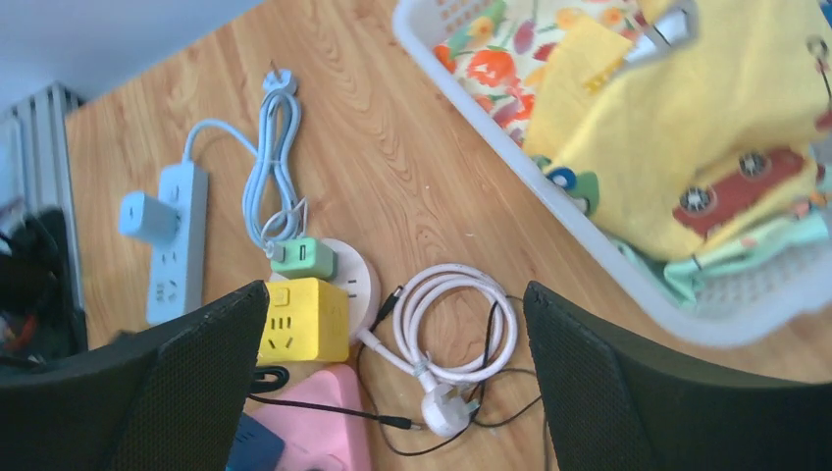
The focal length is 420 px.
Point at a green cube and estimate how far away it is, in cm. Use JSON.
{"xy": [304, 257], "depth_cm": 33.7}
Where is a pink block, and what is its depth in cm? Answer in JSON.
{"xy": [325, 436], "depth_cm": 31.7}
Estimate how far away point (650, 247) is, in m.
0.29
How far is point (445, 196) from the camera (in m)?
0.40
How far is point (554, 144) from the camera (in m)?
0.34
